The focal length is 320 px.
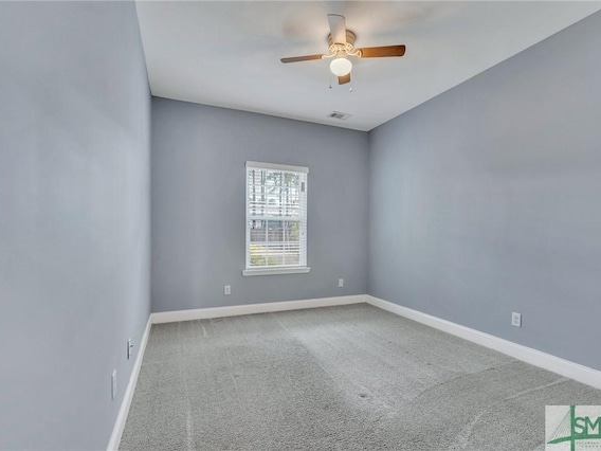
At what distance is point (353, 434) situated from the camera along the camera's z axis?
1.75 meters

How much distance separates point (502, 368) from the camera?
253 cm

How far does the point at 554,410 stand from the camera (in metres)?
1.94

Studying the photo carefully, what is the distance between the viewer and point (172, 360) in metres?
2.78

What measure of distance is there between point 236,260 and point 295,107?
7.08ft

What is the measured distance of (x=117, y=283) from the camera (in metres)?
1.82

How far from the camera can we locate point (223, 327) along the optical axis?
3.69 m

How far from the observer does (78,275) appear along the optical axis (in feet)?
3.73

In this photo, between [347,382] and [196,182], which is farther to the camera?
[196,182]

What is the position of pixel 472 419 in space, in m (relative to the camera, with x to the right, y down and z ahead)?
(1.04, 1.17, 1.86)

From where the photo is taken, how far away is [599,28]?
2.20 meters

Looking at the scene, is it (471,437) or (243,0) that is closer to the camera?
(471,437)

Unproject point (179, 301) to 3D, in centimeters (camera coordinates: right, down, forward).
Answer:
(-149, 93, 397)

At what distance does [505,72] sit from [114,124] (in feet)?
10.7

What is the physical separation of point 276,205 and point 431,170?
6.82 ft

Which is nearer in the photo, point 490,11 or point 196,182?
point 490,11

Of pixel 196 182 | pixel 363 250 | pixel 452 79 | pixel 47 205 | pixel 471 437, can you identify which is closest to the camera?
pixel 47 205

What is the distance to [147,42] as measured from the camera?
277 centimetres

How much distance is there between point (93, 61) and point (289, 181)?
3.31m

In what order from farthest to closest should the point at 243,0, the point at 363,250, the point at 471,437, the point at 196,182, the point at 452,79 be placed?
1. the point at 363,250
2. the point at 196,182
3. the point at 452,79
4. the point at 243,0
5. the point at 471,437

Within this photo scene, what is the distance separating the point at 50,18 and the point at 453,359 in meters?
3.26

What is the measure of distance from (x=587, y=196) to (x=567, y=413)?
5.02 ft

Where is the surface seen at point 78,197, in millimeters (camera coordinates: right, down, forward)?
(-762, -97, 1127)
